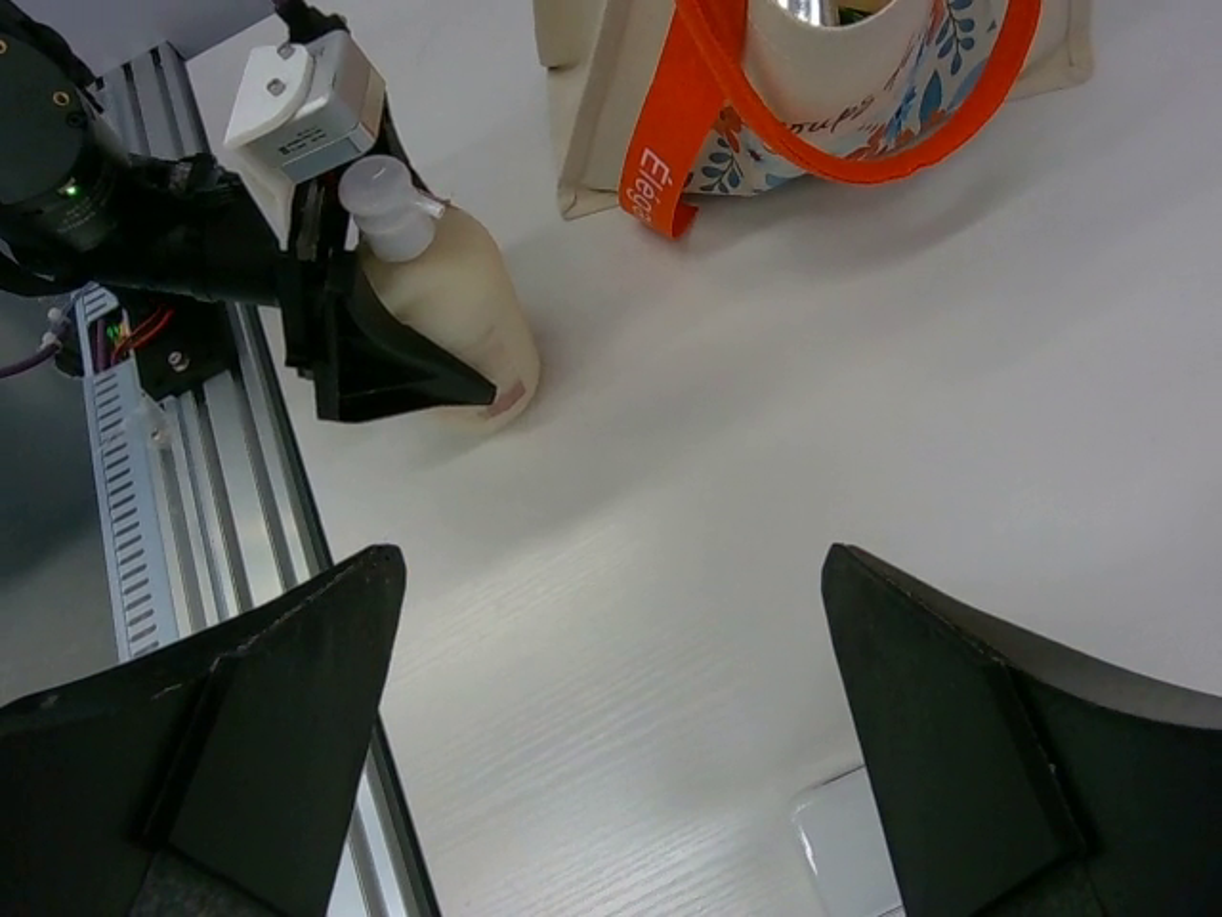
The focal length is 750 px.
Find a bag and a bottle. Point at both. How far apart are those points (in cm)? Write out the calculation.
Bag: pixel (676, 96), depth ≈ 35.2 cm
Bottle: pixel (430, 258), depth ≈ 33.7 cm
Difference in the image plane ≈ 13.9 cm
Depth difference = 35.2 - 33.7 = 1.5 cm
Distance = √(difference in the image plane² + depth difference²) = √(13.9² + 1.5²) = 14.0 cm
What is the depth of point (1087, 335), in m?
0.39
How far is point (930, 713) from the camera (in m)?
0.10
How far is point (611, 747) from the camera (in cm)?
36.3
